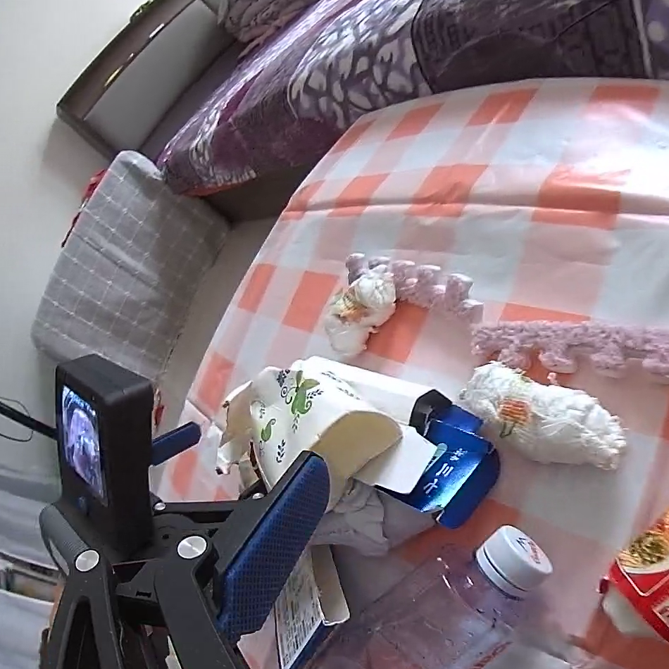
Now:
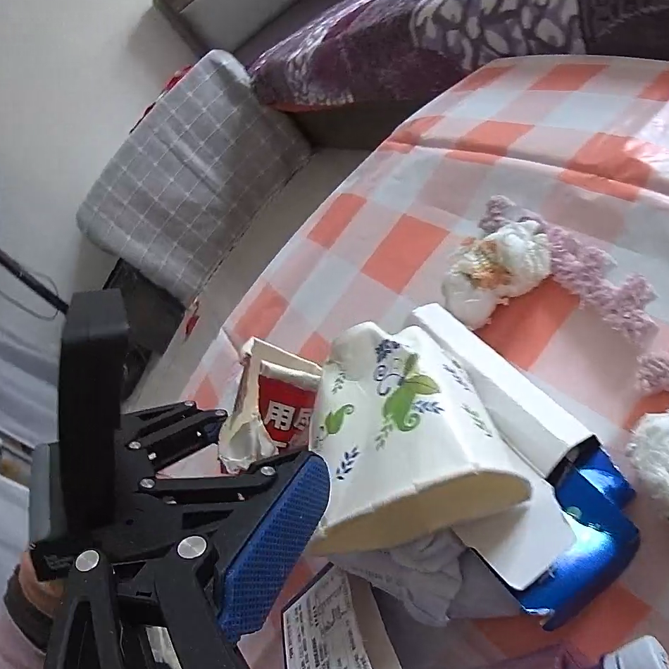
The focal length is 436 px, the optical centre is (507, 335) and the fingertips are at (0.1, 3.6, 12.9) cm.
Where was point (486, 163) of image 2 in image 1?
[356, 214]
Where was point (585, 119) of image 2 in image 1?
[425, 157]
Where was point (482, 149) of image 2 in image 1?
[353, 203]
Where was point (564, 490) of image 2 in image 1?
[432, 434]
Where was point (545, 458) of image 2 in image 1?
[404, 411]
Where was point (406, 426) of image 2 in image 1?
[305, 410]
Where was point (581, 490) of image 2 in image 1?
[446, 433]
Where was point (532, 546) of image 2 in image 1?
[405, 463]
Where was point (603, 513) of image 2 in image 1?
[464, 445]
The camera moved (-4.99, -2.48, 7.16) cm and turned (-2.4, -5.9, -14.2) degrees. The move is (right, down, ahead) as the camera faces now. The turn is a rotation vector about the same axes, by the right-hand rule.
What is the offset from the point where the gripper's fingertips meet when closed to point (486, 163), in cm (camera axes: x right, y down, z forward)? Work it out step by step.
Match in image 1: (356, 214)
Lens distortion: too large to triangulate
Depth by eye ~ 30.0 cm
Right of the camera ~ -1.5 cm
Down from the camera ~ -12.6 cm
From the fingertips = (right, down, depth) - fingertips = (-1.5, -12.6, 30.0) - (0.1, 3.6, 12.9) = (-1.6, -16.2, 17.1) cm
Is that point where the fingertips would close? no
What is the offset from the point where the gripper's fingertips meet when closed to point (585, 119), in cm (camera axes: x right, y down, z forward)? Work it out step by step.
Match in image 1: (425, 157)
Lens distortion: too large to triangulate
Depth by eye ~ 28.7 cm
Right of the camera ~ 5.7 cm
Down from the camera ~ -15.9 cm
From the fingertips = (right, down, depth) - fingertips = (5.7, -15.9, 28.7) - (0.1, 3.6, 12.9) = (5.6, -19.5, 15.8) cm
Is that point where the fingertips would close? no
